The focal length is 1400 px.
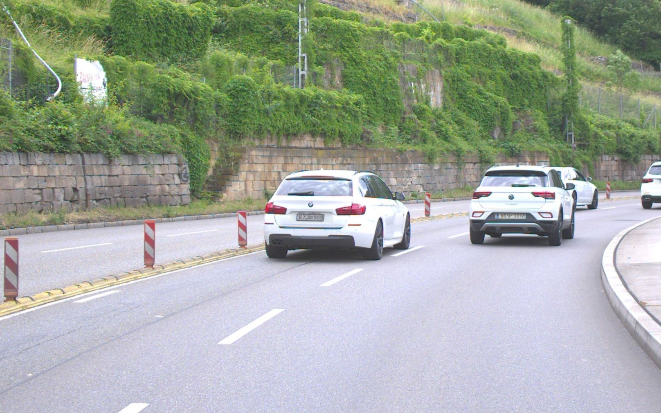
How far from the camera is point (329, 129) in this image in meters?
50.4

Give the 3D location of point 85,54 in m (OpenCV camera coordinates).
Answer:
(-6.40, -3.94, 36.60)

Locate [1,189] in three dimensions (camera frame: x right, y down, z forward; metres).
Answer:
(-7.08, -0.37, 30.22)

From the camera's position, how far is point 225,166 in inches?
1725

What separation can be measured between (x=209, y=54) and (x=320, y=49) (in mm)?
4419

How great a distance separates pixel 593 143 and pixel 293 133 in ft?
98.6

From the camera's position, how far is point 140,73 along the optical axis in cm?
3989

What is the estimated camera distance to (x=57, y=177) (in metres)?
32.8

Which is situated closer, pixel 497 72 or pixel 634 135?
pixel 497 72

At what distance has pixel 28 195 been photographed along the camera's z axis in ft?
103

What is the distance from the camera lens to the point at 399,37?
6016cm

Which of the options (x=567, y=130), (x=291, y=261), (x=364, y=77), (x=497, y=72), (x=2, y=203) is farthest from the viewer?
(x=567, y=130)

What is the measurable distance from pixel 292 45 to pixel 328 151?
6924mm

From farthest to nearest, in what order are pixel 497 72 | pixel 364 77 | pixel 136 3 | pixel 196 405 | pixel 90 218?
pixel 497 72 > pixel 364 77 > pixel 136 3 > pixel 90 218 > pixel 196 405

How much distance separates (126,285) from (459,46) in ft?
161

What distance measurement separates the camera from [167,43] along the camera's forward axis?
45.7m

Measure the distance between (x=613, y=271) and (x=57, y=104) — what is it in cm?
2010

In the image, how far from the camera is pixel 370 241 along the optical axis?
21.7 m

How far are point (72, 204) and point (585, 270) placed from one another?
51.9ft

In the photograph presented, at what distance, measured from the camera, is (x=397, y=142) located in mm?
56903

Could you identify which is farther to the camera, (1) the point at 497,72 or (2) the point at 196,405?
(1) the point at 497,72

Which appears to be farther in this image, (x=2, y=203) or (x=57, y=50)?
(x=57, y=50)

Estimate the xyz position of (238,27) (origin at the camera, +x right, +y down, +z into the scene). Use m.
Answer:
(-3.56, -6.91, 54.47)
